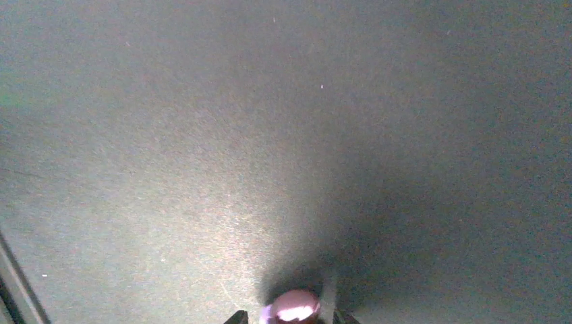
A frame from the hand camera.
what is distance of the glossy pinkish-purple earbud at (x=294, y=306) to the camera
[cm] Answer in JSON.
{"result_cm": 11.2}

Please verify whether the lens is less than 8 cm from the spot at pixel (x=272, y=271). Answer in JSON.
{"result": false}

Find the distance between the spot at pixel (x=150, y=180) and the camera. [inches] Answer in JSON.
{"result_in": 5.3}

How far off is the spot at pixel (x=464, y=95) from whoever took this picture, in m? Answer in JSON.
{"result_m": 0.105}

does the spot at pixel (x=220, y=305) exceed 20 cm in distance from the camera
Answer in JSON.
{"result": false}

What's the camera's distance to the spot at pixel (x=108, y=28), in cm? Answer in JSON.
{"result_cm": 13.9}

